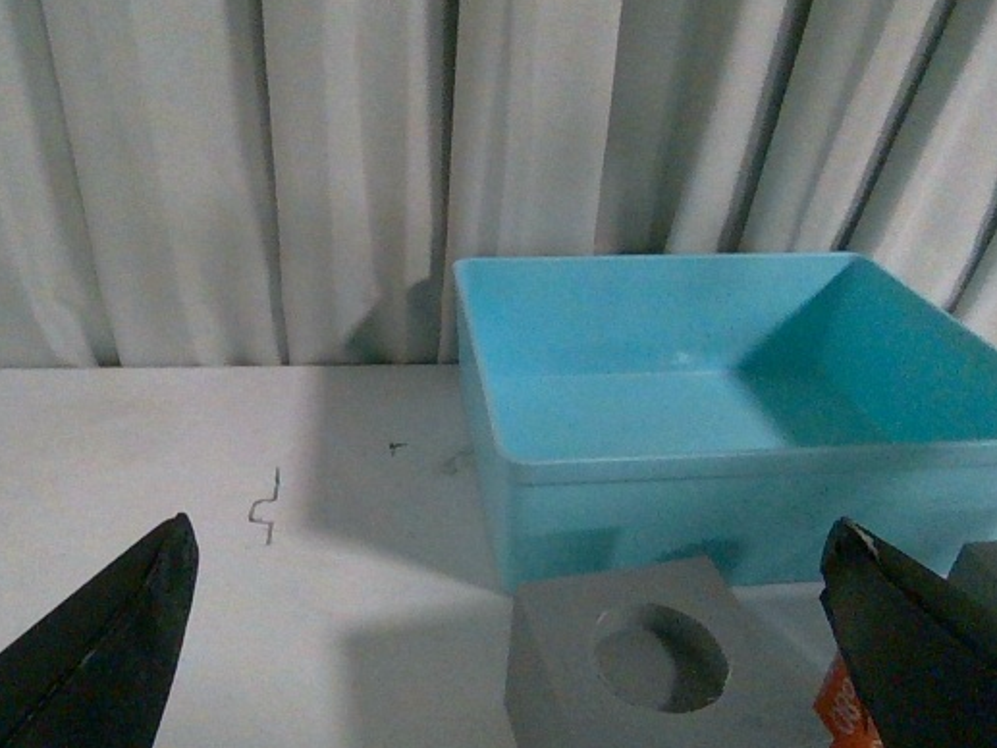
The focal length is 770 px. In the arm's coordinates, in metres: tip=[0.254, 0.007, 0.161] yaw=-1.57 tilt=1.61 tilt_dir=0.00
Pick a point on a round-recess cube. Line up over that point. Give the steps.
Round-recess cube: pixel (654, 700)
Spot straight below the gripper: below the picture
Error right in the picture ≈ 0.086 m
Error up in the picture ≈ 0.117 m
Picture right, in the arm's axes = (cos(yaw), sin(yaw)) = (cos(-1.57), sin(-1.57)) = (0.001, -1.000)
Picture up, in the arm's axes = (-sin(yaw), cos(yaw)) = (1.000, 0.001)
Move = error right × picture right + error up × picture up = 0.086 × (0.001, -1.000) + 0.117 × (1.000, 0.001) = (0.117, -0.086) m
Target = tip + move = (0.254, 0.007) + (0.117, -0.086) = (0.371, -0.079) m
Length of the move = √(0.117² + (-0.086)²) = 0.145 m
Lined up before moving (within 0.02 m)? 0.145 ≥ 0.02, so no
